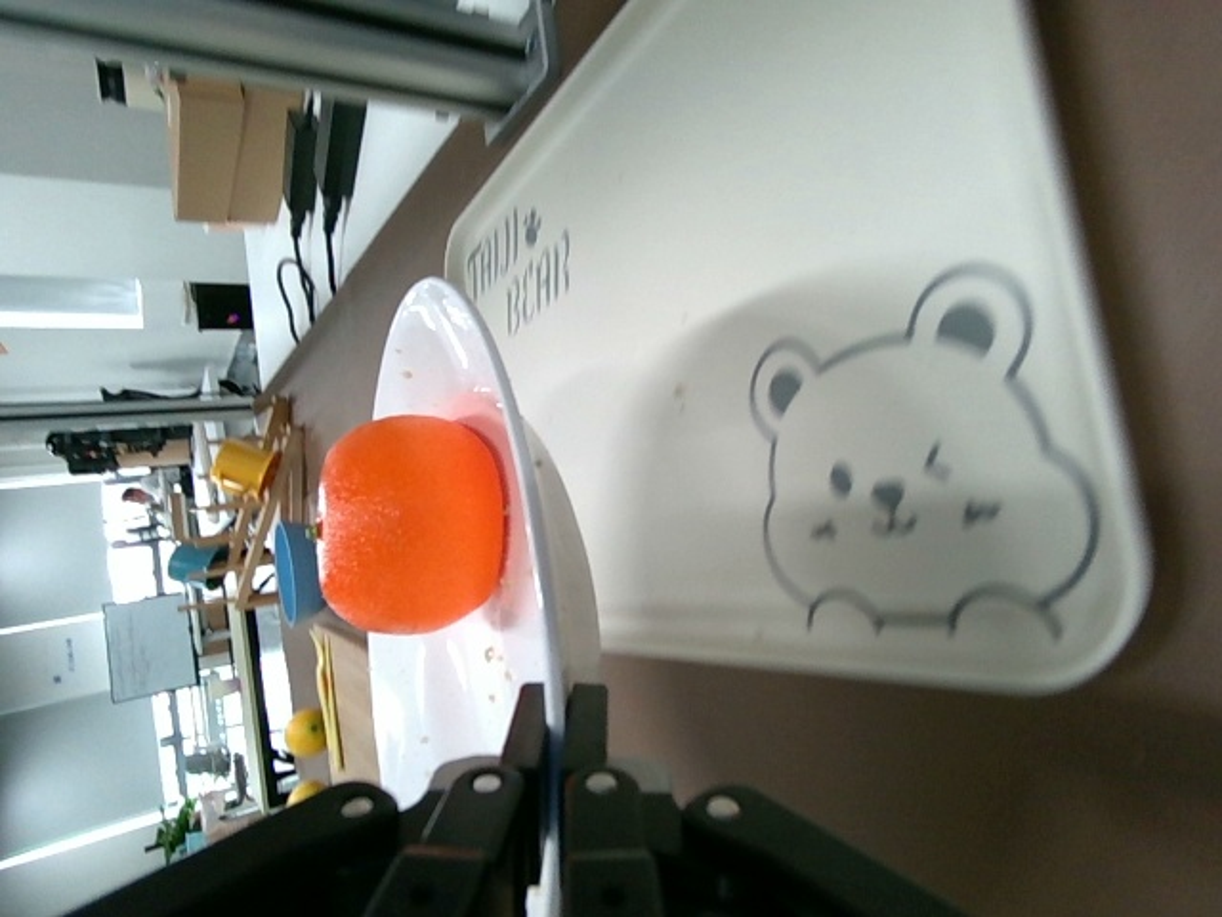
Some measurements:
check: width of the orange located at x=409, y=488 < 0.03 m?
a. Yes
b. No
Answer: b.
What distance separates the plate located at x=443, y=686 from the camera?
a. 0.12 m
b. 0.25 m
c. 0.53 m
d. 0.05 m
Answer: b.
